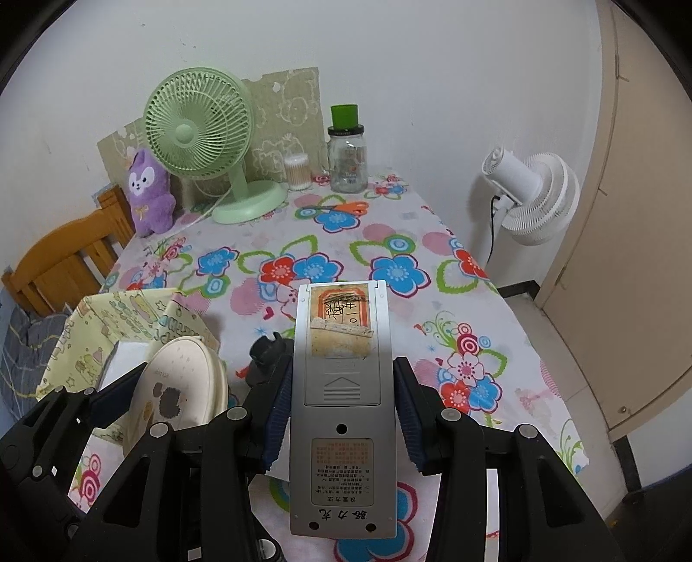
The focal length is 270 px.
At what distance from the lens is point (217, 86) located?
27.0 centimetres

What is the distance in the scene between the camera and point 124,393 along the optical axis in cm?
10.0

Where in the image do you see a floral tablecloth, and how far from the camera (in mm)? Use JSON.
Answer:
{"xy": [389, 242], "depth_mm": 400}

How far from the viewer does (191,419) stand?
0.283 feet

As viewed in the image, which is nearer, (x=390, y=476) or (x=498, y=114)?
(x=390, y=476)

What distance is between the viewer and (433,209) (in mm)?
754

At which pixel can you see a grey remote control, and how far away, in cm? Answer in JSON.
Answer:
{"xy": [342, 389], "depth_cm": 10.4}

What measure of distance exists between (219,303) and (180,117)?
0.304m

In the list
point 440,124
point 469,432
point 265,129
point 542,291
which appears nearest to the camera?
point 469,432

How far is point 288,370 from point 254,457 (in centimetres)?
4.4

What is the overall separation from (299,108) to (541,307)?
1.408m

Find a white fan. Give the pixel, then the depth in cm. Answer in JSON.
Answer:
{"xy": [536, 195], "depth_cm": 51.9}

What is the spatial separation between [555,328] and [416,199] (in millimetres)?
1165

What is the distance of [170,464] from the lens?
5.2 centimetres

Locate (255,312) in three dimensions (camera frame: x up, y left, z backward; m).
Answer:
(-0.021, 0.110, -0.320)

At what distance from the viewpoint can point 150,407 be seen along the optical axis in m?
0.097

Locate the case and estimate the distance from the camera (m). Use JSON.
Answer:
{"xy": [182, 385], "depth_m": 0.098}

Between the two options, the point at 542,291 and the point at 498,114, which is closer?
the point at 498,114

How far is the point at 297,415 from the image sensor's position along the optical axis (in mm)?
99

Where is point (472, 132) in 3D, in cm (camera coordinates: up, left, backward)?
(46.2, -36.3, -58.3)

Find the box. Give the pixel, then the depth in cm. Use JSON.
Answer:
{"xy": [130, 316], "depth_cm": 24.1}

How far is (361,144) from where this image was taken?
1.513 feet
